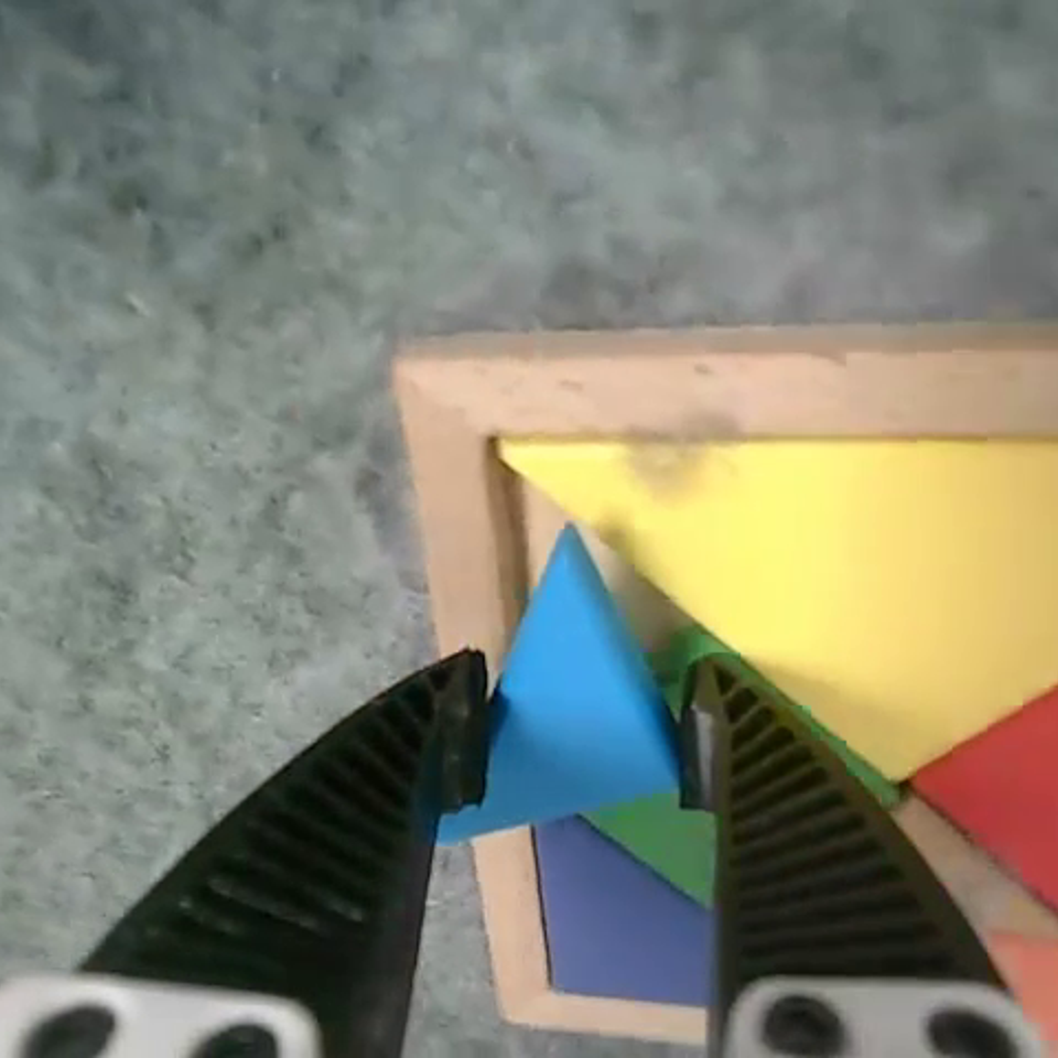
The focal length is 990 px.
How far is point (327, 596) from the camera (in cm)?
14.5
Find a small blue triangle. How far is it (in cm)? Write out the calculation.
Position in the image: (580, 743)
Endpoints: (499, 681), (675, 751)
Span in the image = sqrt((675 - 499)^2 + (751 - 681)^2) = 189 px
True span: about 2.3 cm
Depth = focal length * true span / span in the image = 990 * 2.3 / 189 = 12.0 cm
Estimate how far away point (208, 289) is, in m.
0.125
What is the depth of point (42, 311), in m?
0.129
